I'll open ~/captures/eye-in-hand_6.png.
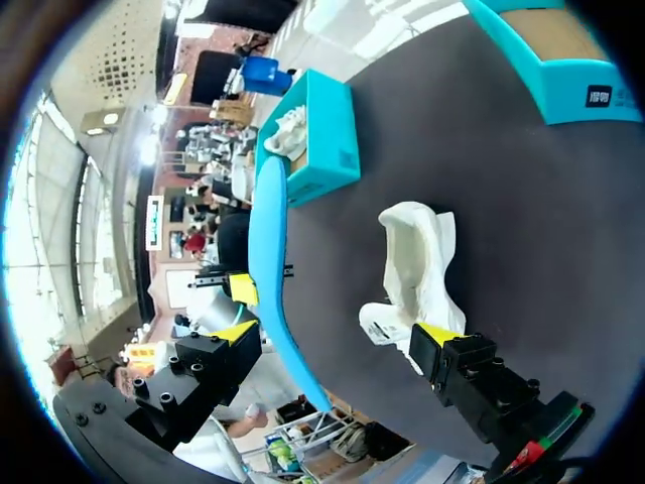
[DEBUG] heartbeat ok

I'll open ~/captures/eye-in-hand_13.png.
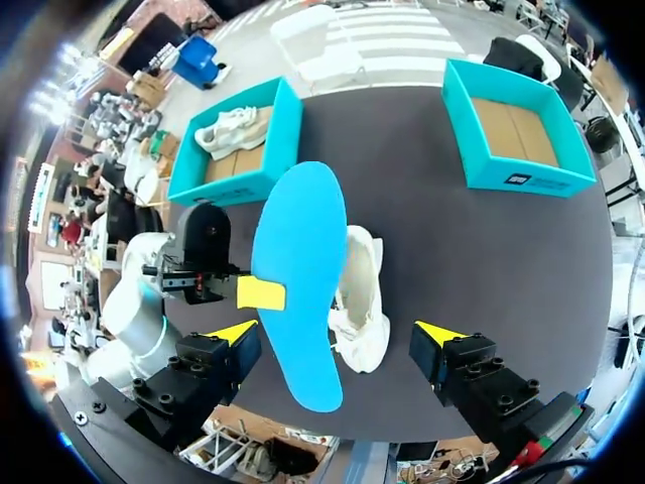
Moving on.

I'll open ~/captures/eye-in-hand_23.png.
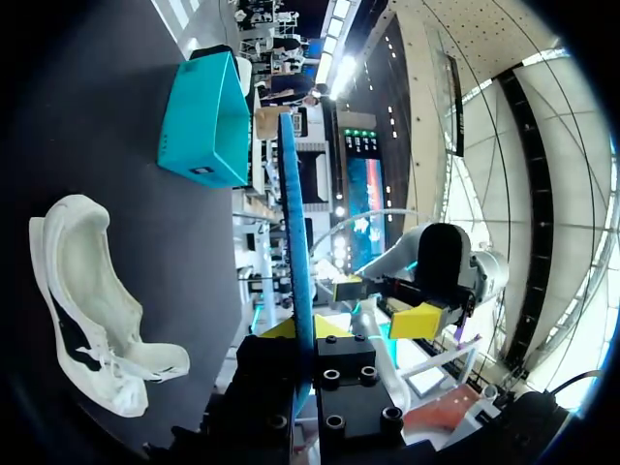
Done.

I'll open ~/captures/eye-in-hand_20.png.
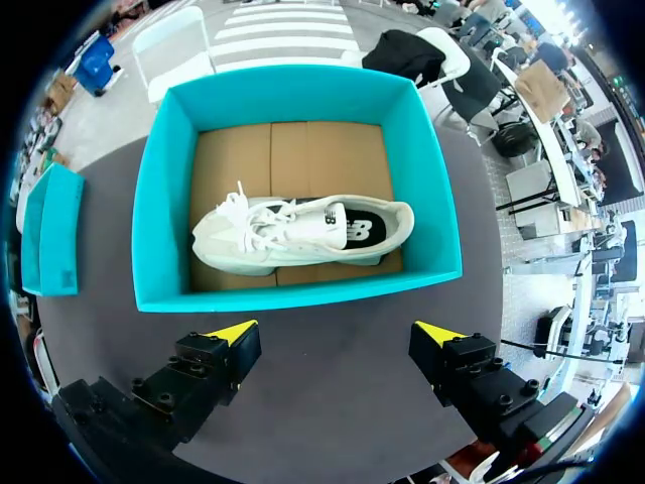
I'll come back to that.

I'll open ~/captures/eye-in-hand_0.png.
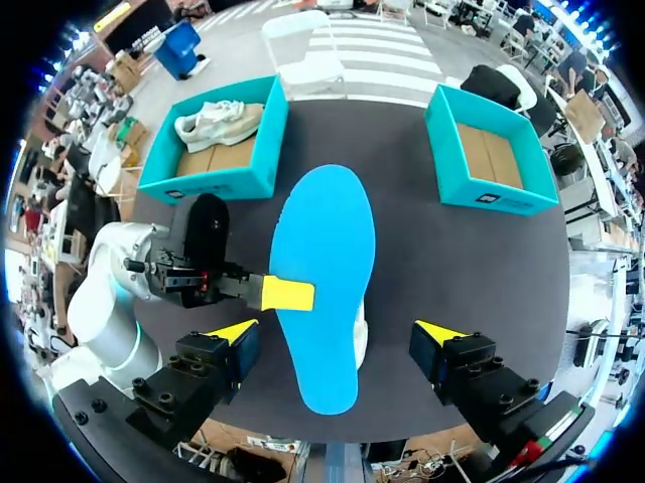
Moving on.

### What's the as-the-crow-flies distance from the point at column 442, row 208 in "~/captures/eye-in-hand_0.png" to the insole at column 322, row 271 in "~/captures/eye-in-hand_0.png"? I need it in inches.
16.7 in

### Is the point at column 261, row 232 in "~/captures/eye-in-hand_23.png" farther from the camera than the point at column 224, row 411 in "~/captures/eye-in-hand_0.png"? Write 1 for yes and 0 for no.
1

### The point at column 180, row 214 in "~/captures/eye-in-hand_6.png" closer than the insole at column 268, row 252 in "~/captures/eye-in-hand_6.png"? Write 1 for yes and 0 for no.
0

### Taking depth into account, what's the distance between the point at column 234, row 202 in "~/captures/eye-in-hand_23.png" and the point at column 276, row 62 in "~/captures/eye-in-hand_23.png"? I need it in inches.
173.5 in

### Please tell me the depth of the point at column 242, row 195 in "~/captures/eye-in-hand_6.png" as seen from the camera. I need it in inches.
69.3 in

